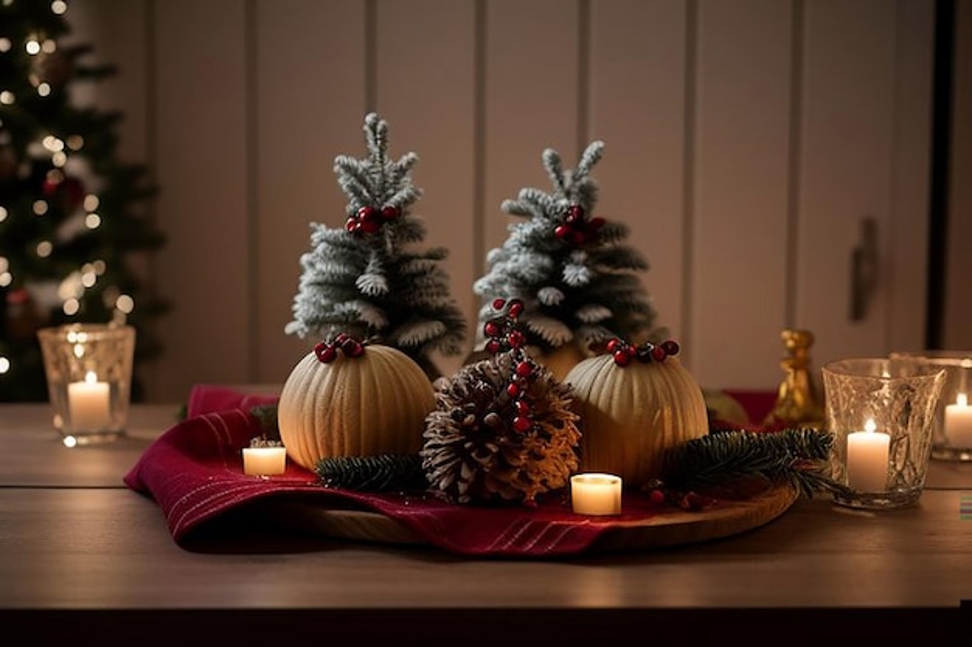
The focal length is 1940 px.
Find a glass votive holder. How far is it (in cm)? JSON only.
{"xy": [881, 429], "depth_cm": 148.4}
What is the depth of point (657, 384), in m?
1.448
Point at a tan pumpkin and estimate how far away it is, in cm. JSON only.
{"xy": [354, 405], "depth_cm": 147.9}
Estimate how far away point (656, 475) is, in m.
1.458
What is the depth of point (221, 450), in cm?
160.3
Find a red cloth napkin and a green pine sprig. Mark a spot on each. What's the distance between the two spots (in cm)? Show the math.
Red cloth napkin: pixel (222, 487), depth ~ 142.1 cm
Green pine sprig: pixel (753, 460), depth ~ 144.2 cm
Difference in the image plane ~ 39.3 cm
Depth difference = 144.2 - 142.1 = 2.1 cm
Distance = sqrt(difference in the image plane**2 + depth difference**2) = sqrt(39.3**2 + 2.1**2) = 39.4 cm
